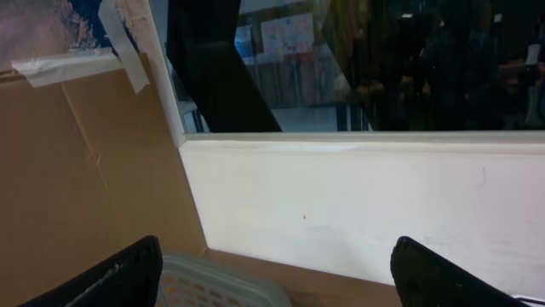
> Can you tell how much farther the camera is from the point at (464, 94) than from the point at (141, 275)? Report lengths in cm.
41 centimetres
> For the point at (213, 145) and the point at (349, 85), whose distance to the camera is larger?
The point at (213, 145)
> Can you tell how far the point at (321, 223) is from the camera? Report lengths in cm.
68 centimetres
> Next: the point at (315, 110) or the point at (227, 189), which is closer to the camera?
The point at (315, 110)
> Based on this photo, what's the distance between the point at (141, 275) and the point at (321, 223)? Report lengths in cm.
63 centimetres
